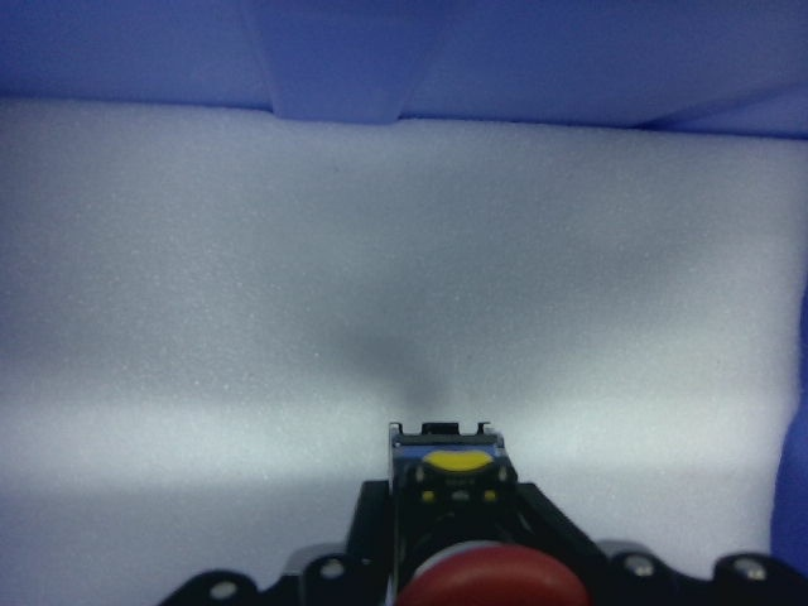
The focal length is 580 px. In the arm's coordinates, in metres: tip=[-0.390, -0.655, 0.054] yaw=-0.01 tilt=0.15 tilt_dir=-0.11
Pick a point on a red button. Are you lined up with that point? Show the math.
Red button: pixel (487, 575)
Going straight down, the gripper lands at: (433, 482)
Gap right in the picture ≈ -0.006 m (measured parallel to the ground, though from here the point appears right of the landing spot)
Gap up in the picture ≈ 0.018 m (measured parallel to the ground, though from here the point appears below the landing spot)
Picture right, in the arm's axes = (cos(yaw), sin(yaw)) = (cos(-0.01), sin(-0.01)) = (1.000, -0.010)
Picture up, in the arm's axes = (-sin(yaw), cos(yaw)) = (0.010, 1.000)
Move = gap right × picture right + gap up × picture up = -0.006 × (1.000, -0.010) + 0.018 × (0.010, 1.000) = (-0.006, 0.018) m
New position = tip + move = (-0.390, -0.655) + (-0.006, 0.018) = (-0.396, -0.637) m
Distance to move = √((-0.006)² + 0.018²) = 0.019 m
Lined up (within 0.02 m)? 0.019 < 0.02, so yes
